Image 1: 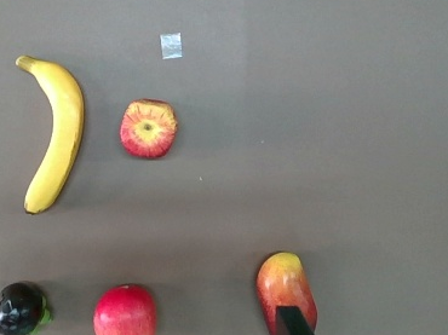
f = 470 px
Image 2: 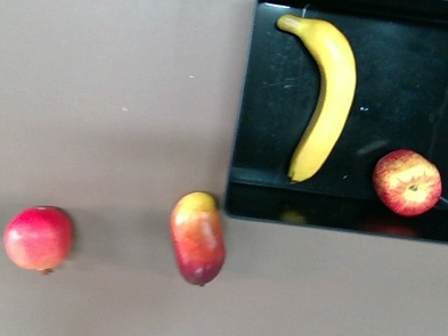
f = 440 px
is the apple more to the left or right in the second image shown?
Right
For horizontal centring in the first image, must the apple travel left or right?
Right
